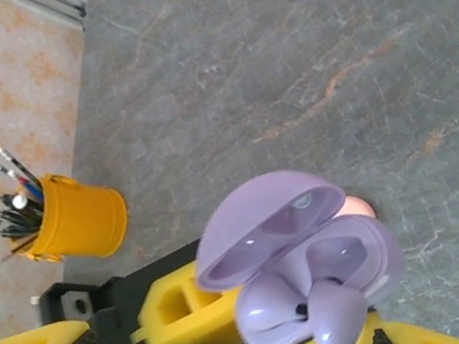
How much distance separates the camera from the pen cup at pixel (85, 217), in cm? 59.3 centimeters
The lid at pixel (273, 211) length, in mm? 41 millimeters
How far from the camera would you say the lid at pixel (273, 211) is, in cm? 11.8 centimeters
